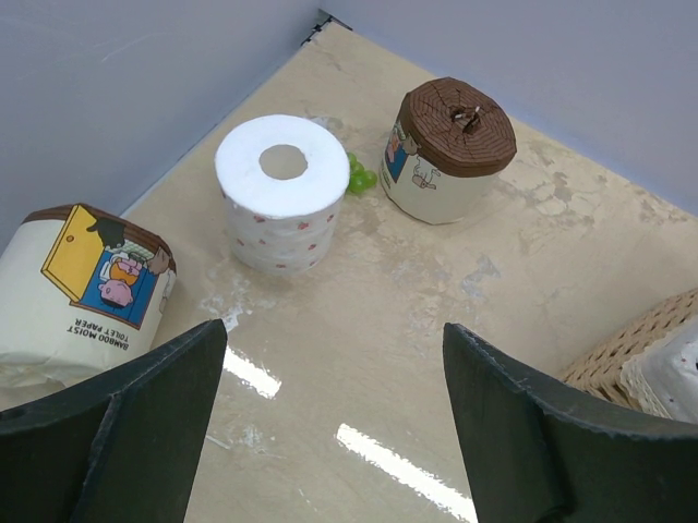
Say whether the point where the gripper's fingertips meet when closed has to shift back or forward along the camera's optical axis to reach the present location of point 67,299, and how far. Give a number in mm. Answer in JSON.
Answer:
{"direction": "forward", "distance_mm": 133}

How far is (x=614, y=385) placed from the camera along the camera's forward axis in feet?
1.00

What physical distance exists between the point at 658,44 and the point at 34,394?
2.307ft

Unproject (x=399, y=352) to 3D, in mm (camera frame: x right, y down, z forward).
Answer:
(43, 86, 415)

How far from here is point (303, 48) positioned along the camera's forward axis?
0.58 meters

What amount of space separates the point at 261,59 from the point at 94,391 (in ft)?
1.85

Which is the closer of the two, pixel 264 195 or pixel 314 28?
pixel 264 195

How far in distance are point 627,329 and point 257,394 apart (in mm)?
376

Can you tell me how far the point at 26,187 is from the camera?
35.5cm

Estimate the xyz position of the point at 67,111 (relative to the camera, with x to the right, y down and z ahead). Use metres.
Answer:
(-0.242, -0.128, 0.352)

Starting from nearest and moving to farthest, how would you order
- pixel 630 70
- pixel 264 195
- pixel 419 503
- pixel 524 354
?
pixel 264 195, pixel 419 503, pixel 524 354, pixel 630 70

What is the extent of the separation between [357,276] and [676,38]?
16.89 inches

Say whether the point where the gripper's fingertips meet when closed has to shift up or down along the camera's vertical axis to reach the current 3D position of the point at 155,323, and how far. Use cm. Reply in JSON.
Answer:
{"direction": "down", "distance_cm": 2.2}

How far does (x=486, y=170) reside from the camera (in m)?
0.41

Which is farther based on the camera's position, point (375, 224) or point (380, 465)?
point (375, 224)

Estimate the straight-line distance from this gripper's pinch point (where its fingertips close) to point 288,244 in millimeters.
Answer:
233

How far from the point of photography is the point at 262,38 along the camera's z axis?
1.782 ft

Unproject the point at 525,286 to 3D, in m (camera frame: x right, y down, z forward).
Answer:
(0.189, 0.024, 0.475)

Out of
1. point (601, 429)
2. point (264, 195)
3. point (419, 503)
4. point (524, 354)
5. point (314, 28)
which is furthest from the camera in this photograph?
point (314, 28)

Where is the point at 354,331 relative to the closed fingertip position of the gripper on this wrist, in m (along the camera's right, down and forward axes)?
(0.007, 0.041, 0.269)

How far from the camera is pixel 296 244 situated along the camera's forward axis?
1.231ft

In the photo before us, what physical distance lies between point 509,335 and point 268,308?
250 mm

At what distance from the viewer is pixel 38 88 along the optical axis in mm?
321

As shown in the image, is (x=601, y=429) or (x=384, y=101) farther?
(x=384, y=101)

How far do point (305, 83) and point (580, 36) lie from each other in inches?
13.25

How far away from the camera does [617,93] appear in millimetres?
518

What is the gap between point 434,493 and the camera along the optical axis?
36.5 centimetres
